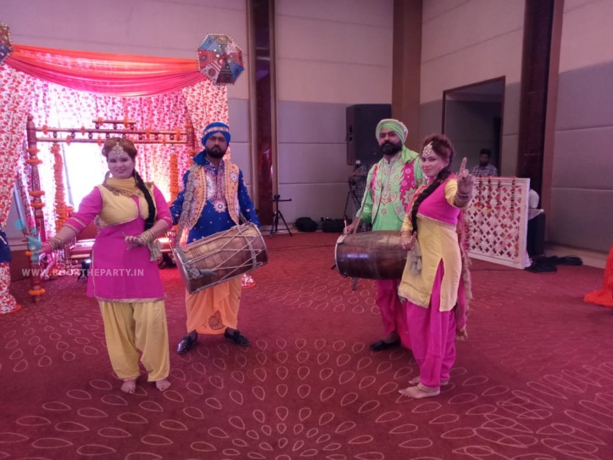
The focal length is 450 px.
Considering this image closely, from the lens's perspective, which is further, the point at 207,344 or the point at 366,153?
the point at 366,153

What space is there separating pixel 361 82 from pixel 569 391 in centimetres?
692

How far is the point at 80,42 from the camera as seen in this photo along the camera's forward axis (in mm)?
6398

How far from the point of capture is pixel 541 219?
558 cm

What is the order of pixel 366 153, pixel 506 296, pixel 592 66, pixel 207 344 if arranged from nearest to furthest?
pixel 207 344 → pixel 506 296 → pixel 592 66 → pixel 366 153

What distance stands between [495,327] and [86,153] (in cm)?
495

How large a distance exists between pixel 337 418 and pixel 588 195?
15.6 feet

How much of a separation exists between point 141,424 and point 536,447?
1.77 metres

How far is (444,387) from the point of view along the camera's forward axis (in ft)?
7.91

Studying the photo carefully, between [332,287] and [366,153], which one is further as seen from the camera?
[366,153]

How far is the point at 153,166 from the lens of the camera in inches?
219

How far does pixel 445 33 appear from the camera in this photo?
741 centimetres

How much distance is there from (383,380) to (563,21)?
17.3 ft

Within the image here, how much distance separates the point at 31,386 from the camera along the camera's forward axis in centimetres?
248

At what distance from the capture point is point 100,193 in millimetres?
2242

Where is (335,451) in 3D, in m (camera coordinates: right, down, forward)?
(0.12, 0.94, 1.89)

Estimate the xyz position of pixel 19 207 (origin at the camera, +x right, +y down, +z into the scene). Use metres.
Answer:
(-3.20, -0.25, 4.97)

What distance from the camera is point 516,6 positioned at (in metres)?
6.04

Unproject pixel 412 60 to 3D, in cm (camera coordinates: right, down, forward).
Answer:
(193, -307, 808)

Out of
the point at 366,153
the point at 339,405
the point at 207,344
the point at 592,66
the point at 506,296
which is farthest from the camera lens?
the point at 366,153

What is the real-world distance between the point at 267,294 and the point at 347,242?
6.03ft

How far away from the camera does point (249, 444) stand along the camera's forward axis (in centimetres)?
195

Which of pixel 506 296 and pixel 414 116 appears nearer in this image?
pixel 506 296
